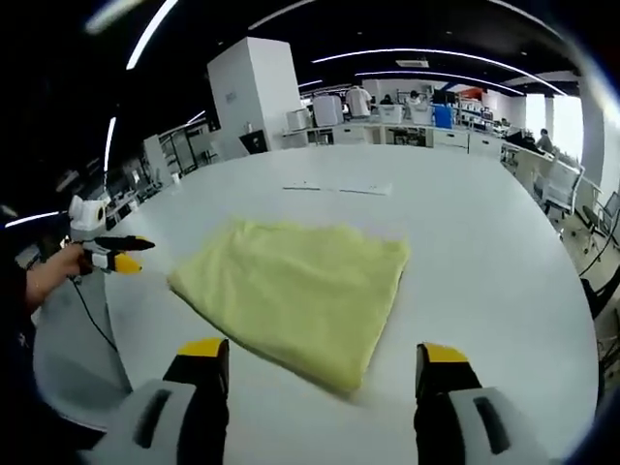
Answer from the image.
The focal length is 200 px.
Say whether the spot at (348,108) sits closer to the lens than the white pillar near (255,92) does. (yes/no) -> No
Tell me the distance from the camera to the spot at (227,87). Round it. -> 2.0 metres
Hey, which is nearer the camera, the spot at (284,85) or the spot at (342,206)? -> The spot at (342,206)
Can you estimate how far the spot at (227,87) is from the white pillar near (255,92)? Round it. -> 0.6 metres
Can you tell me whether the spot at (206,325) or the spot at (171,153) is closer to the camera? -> The spot at (206,325)
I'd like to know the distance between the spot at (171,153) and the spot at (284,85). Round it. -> 4.2 metres
